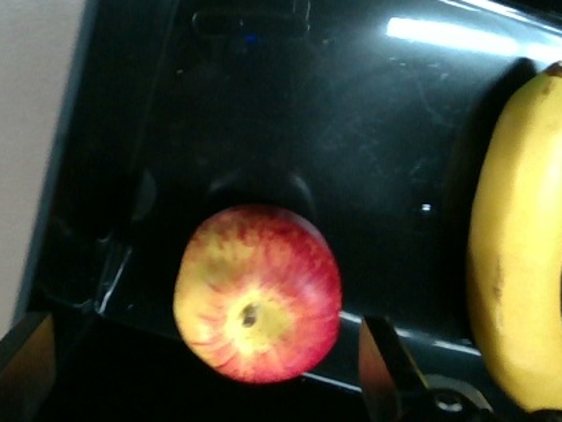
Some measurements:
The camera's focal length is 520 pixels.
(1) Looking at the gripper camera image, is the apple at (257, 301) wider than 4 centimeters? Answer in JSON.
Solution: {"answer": true}
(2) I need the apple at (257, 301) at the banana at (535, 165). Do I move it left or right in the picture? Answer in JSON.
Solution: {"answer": "right"}
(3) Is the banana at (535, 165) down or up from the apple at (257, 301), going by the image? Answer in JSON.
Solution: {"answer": "up"}
